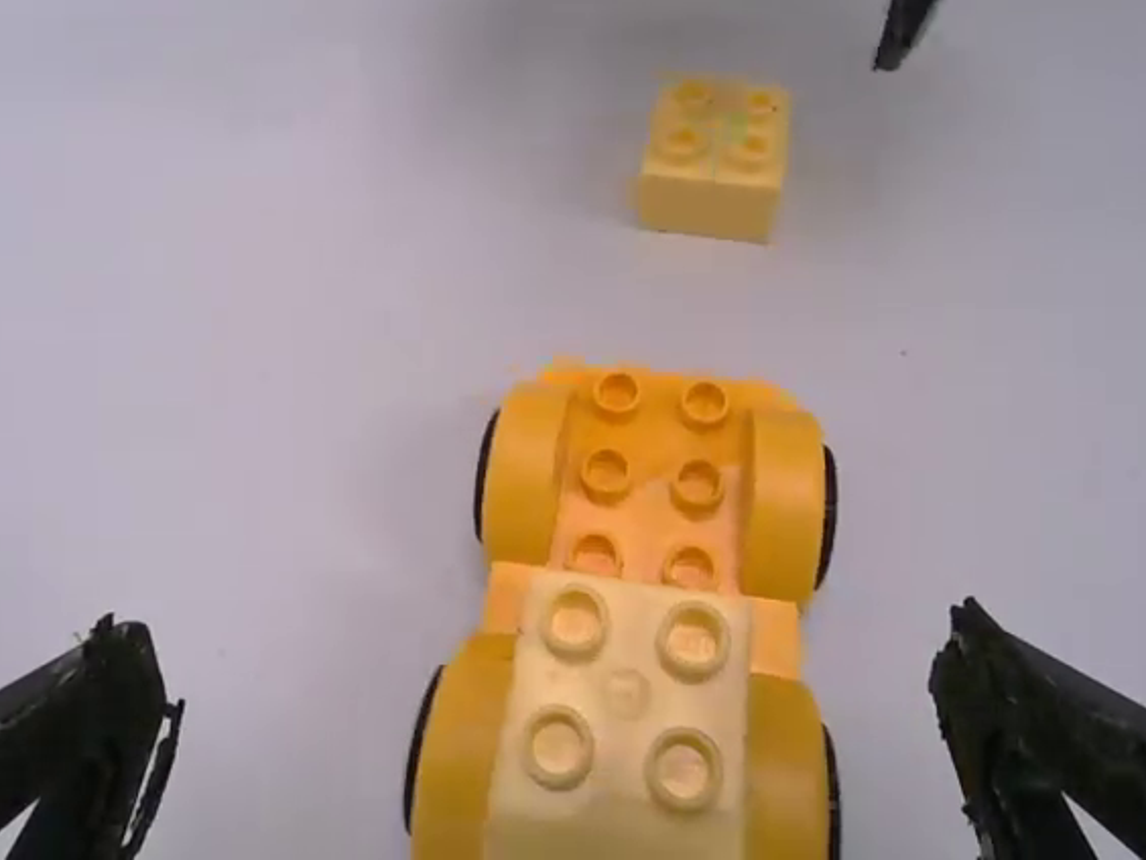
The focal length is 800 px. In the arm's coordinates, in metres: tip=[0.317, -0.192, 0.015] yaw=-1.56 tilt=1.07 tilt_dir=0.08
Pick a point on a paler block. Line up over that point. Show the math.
Paler block: at (628, 779)
Spot straight below the gripper: (556, 696)
Gap right in the image ~ 0.009 m
Gap up in the image ~ -0.010 m
Image right, in the arm's axes = (cos(yaw), sin(yaw)) = (cos(-1.56), sin(-1.56)) = (0.011, -1.000)
Image up, in the arm's axes = (-sin(yaw), cos(yaw)) = (1.000, 0.011)
Move = gap right * image right + gap up * image up = 0.009 * (0.011, -1.000) + (-0.010) * (1.000, 0.011) = (-0.010, -0.009) m
Target = tip + move = (0.317, -0.192) + (-0.010, -0.009) = (0.307, -0.201) m
Distance to move = sqrt((-0.010)**2 + (-0.009)**2) = 0.013 m
Lined up before the move (within 0.02 m)? 0.013 < 0.02, so yes
